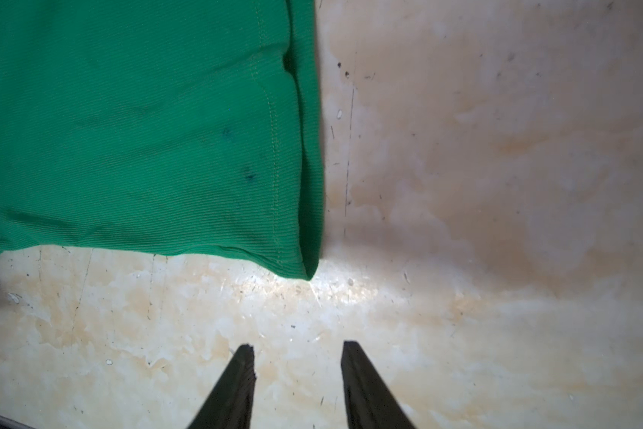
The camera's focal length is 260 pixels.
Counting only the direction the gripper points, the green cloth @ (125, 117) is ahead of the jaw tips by 102 mm.
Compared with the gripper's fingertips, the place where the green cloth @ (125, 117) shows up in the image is higher.
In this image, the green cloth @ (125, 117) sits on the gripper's left.
